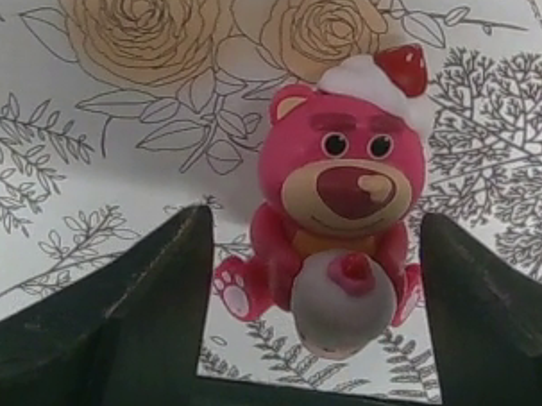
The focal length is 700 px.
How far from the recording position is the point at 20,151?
18.2cm

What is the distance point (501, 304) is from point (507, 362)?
15mm

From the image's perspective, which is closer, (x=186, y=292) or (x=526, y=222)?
(x=186, y=292)

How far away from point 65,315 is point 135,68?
0.289ft

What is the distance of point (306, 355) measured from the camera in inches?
8.40

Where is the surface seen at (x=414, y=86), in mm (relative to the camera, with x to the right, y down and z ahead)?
(30, -24, 144)

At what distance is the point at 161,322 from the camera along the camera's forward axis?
0.105 metres

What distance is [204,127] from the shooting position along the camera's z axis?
6.84 inches

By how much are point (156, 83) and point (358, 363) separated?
10.4cm

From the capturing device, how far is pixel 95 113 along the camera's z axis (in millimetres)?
174

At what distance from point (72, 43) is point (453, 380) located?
4.43 inches

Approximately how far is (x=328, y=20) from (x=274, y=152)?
37 mm

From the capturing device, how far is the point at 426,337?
20.6 centimetres

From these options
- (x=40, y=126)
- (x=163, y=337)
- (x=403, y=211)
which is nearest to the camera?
(x=163, y=337)

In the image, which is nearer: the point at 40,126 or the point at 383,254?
the point at 383,254

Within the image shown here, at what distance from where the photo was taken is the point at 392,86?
0.460 ft

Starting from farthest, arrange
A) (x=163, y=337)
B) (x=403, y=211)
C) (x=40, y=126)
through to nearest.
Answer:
(x=40, y=126)
(x=403, y=211)
(x=163, y=337)

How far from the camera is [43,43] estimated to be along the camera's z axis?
0.541 ft

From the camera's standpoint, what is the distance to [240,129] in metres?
0.173

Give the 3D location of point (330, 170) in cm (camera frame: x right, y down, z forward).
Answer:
(1.1, -0.6, 13.3)

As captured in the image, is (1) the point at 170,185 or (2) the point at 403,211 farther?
(1) the point at 170,185

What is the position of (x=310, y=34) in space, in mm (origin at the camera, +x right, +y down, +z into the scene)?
(9, -38, 158)

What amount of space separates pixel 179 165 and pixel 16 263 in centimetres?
5.9
